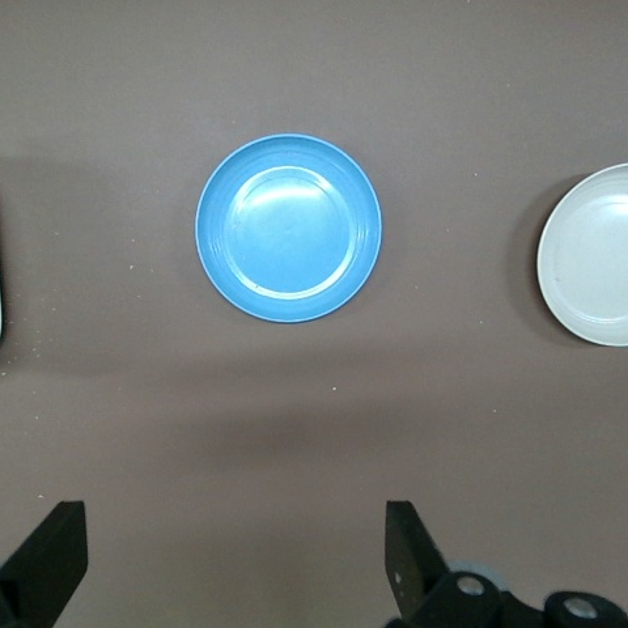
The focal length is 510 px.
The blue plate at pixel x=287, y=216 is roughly 20.0cm across.
